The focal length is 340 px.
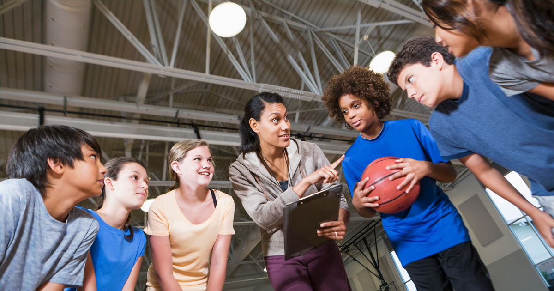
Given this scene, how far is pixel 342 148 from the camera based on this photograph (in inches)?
328

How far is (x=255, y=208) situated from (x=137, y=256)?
980mm

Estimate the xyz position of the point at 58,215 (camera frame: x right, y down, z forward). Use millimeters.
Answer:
(-1154, 372, 1805)

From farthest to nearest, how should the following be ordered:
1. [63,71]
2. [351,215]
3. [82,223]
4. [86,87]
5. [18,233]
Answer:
[351,215] > [86,87] > [63,71] > [82,223] > [18,233]

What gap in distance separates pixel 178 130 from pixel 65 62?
219cm

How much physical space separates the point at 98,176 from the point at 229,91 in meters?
7.11

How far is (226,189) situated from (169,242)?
31.9ft

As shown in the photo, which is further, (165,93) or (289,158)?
(165,93)

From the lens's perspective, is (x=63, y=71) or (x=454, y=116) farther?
(x=63, y=71)

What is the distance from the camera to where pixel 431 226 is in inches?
86.0

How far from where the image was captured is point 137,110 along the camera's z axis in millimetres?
6570

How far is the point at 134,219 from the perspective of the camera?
1266cm

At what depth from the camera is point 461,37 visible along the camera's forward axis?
4.31ft

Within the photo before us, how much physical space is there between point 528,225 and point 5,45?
13.2 m

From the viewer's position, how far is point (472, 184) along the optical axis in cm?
1222

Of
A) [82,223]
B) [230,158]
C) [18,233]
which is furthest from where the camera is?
[230,158]

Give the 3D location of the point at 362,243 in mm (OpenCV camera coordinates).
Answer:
(4405, 5074, 17688)

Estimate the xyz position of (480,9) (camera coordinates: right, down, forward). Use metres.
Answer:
(0.71, -0.48, 1.20)

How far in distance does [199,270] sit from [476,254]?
182cm

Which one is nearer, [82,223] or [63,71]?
[82,223]

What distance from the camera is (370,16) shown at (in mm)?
7898

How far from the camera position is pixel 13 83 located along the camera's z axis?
6.80 meters

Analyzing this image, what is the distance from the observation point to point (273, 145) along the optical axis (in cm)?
253
